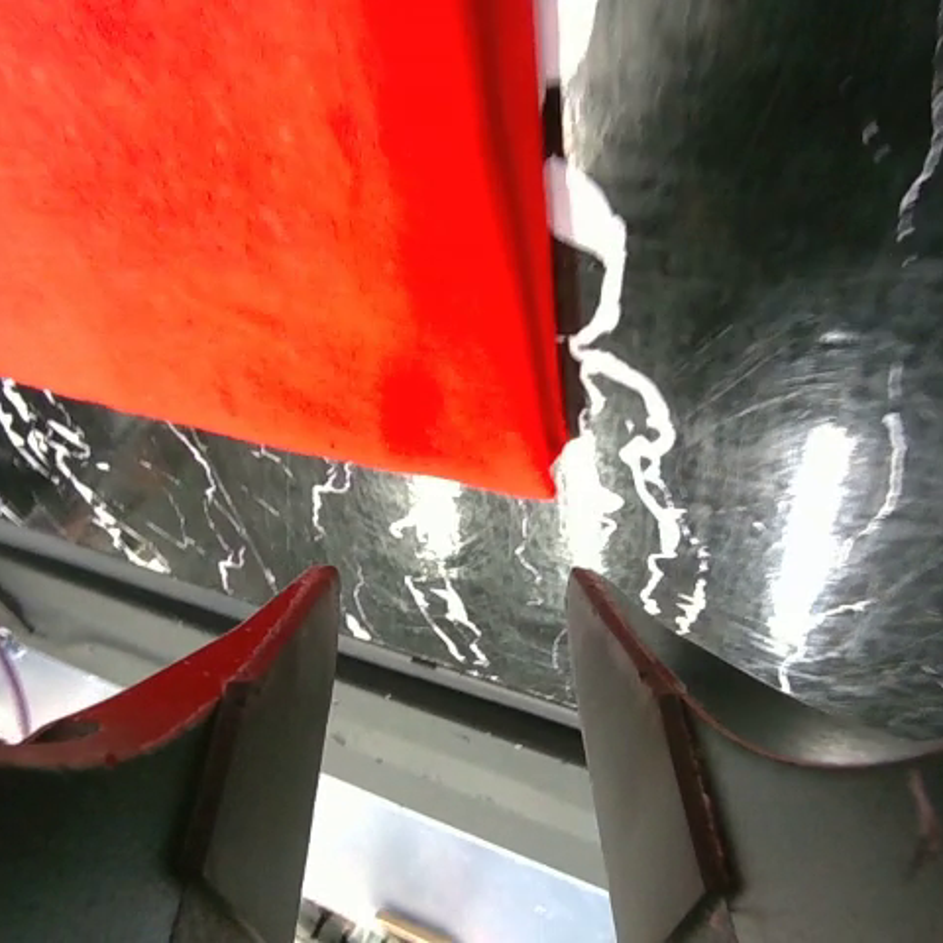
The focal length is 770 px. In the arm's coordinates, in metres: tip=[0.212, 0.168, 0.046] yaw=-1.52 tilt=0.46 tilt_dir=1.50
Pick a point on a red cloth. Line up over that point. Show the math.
Red cloth: at (248, 221)
Going straight down, the gripper lands at: (518, 467)
Error right in the image ≈ -0.059 m
Error up in the image ≈ 0.048 m
Image right, in the arm's axes = (cos(yaw), sin(yaw)) = (cos(-1.52), sin(-1.52)) = (0.051, -0.999)
Image up, in the arm's axes = (-sin(yaw), cos(yaw)) = (0.999, 0.051)
Move = error right × image right + error up × image up = -0.059 × (0.051, -0.999) + 0.048 × (0.999, 0.051) = (0.045, 0.061) m
New position = tip + move = (0.212, 0.168) + (0.045, 0.061) = (0.257, 0.229) m
Distance to move = √(0.045² + 0.061²) = 0.076 m
Lined up before the move (within 0.02 m)? 0.076 ≥ 0.02, so no
